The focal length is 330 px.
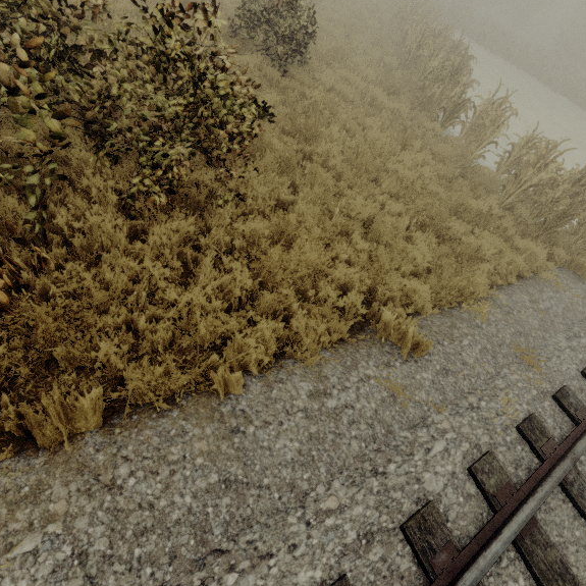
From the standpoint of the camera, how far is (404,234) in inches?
250

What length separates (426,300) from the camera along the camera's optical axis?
16.3 ft

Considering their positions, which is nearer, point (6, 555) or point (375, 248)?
point (6, 555)

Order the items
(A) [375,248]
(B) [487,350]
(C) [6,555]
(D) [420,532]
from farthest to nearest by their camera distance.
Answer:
(A) [375,248] > (B) [487,350] > (D) [420,532] > (C) [6,555]

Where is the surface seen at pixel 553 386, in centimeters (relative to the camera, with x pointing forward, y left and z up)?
(457, -359, -129)

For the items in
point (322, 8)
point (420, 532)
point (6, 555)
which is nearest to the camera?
point (6, 555)

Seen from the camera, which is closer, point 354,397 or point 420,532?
point 420,532

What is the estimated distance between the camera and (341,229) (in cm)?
584

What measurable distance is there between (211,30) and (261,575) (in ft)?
15.8

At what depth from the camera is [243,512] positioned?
8.30ft

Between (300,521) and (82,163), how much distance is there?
479cm

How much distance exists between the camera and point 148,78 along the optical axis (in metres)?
3.58

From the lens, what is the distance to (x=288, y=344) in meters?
3.86

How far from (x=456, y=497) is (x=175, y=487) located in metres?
2.54

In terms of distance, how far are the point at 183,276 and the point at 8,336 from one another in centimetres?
188

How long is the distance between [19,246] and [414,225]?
6434 millimetres

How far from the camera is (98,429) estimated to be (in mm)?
2729

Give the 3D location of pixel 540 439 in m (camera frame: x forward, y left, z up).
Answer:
(3.82, -2.85, -1.69)

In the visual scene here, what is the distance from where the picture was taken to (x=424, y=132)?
998 cm

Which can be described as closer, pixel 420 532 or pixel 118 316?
pixel 420 532

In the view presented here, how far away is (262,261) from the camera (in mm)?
4307

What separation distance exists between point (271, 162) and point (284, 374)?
420 cm
